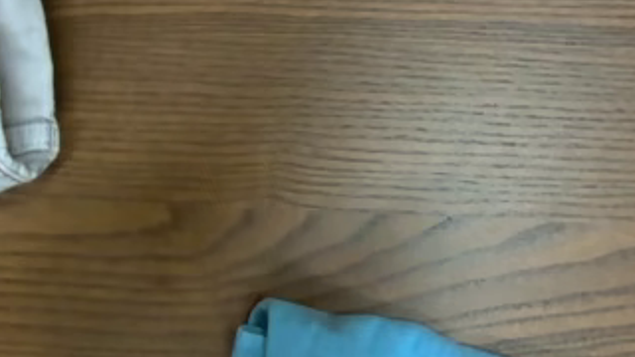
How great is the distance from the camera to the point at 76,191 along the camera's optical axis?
1.014ft

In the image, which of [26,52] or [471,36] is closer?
[26,52]

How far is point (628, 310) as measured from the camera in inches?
11.76

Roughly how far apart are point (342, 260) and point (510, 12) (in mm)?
138

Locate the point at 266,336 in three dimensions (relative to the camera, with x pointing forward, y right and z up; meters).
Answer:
(0.293, -0.023, -0.073)

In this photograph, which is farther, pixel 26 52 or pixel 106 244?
pixel 106 244

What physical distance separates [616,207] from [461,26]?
0.111 m

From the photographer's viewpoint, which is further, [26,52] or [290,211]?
[290,211]

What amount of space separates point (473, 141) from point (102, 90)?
175mm

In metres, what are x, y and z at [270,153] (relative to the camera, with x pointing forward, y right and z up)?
(0.306, -0.022, 0.011)

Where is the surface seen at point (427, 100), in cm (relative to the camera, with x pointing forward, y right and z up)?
(30.4, 5.1, 3.6)

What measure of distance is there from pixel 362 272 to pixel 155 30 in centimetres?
14.8

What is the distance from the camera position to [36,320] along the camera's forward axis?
0.309 meters

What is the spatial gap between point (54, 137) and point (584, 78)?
0.236 m

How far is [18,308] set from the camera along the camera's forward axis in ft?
1.014

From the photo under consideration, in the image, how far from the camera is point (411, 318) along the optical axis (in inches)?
11.90

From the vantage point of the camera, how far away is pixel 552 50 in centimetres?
30.3

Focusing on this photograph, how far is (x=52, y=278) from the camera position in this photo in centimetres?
30.9

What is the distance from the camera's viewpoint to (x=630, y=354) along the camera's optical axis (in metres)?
0.298

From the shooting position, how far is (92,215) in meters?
0.309

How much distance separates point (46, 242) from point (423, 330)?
0.603 feet
